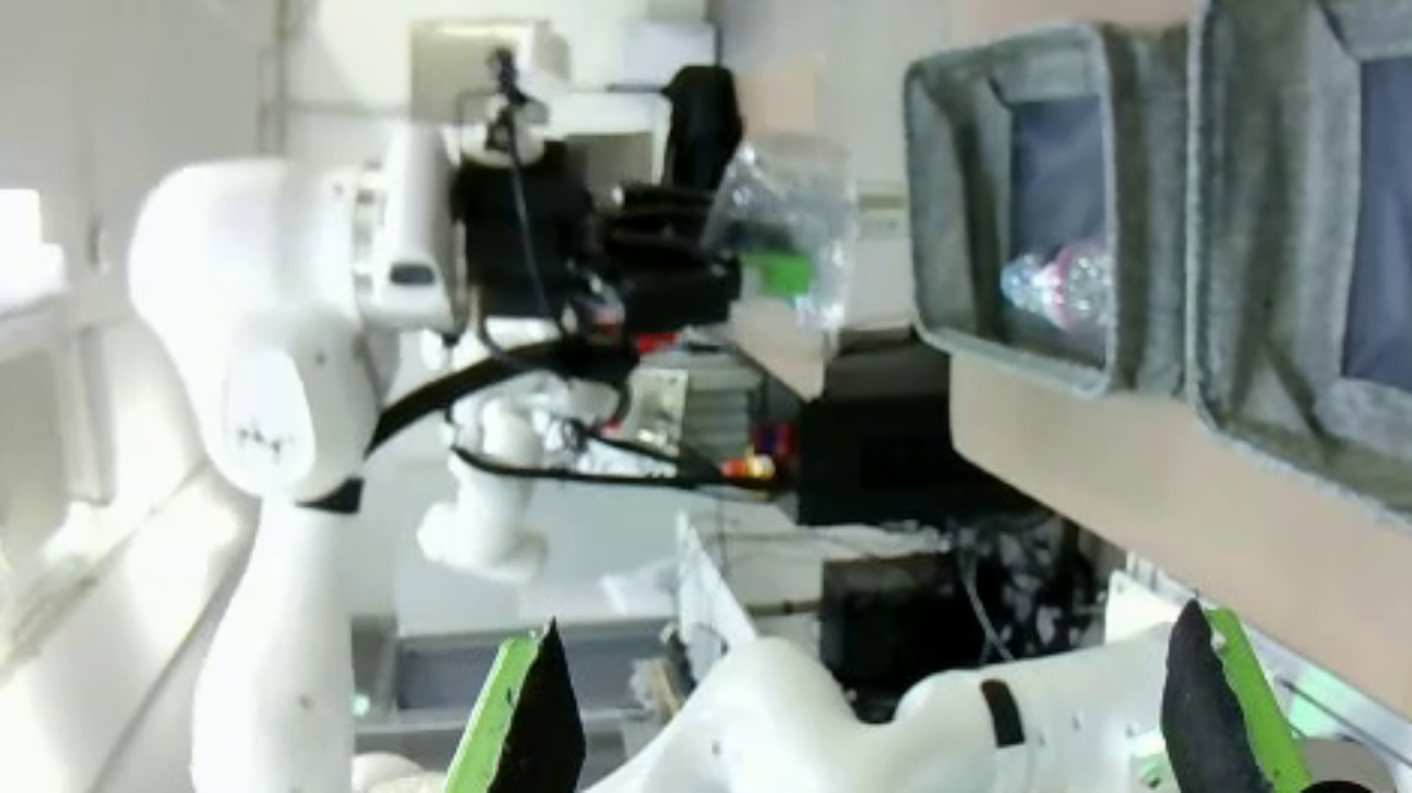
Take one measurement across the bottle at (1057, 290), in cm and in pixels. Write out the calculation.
Real size ≈ 4.8 cm
Opposite edges: (1054, 252), (1061, 327)
Size in pixels = √((1061 - 1054)² + (327 - 252)²) = 75 px
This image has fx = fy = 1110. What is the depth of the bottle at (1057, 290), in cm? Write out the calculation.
Distance from the camera = focal length × real size / size in pixels = 1110 × 4.8 / 75 = 71.0 cm
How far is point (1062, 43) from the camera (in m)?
0.708
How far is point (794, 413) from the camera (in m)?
2.026
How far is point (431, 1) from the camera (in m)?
5.281
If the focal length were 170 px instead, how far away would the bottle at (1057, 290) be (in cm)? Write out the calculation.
Distance from the camera = focal length × real size / size in pixels = 170 × 4.8 / 75 = 10.9 cm
